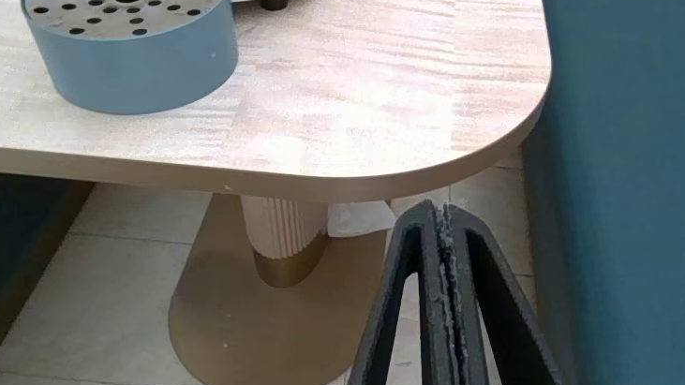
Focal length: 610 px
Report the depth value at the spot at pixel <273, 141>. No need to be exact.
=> Roughly 0.36m.
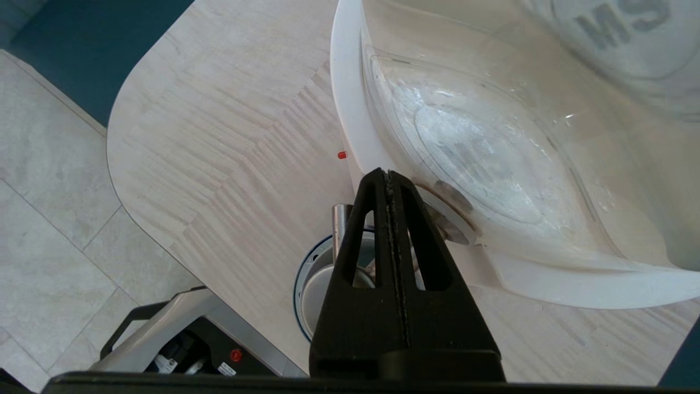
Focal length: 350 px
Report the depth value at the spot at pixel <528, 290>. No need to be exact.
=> Roughly 0.13m.
